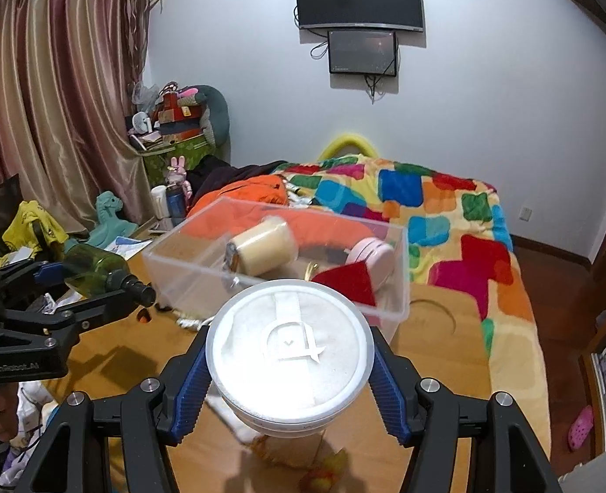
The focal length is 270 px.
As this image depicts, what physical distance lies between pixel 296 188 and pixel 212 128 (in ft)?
4.066

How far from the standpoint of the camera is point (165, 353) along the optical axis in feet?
0.744

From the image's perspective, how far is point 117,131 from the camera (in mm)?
1447

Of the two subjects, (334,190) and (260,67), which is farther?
(260,67)

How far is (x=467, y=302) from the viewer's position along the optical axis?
0.308 metres

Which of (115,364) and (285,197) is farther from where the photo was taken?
(285,197)

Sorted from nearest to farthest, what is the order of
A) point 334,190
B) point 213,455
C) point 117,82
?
1. point 213,455
2. point 334,190
3. point 117,82

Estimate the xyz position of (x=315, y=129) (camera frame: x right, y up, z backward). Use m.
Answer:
(0.091, 0.763, -1.651)

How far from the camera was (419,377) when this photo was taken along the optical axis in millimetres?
77

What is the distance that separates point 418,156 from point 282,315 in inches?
67.21

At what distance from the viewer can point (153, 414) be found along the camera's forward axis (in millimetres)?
58

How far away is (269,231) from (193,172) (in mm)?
1064

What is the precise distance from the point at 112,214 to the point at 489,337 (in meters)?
2.056

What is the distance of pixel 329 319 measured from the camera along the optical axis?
0.339 feet

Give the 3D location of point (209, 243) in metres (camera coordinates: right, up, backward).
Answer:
(-0.127, 0.005, -0.353)

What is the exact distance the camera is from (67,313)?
9.8cm

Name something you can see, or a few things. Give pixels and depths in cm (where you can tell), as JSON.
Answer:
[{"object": "round white lidded tub", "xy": [289, 359], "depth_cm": 9.0}, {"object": "wooden table", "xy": [442, 338], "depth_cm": 25.8}, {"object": "clear plastic box", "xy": [274, 258]}, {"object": "green bottle", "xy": [93, 264], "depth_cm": 15.4}]

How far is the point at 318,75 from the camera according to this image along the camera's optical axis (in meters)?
1.438
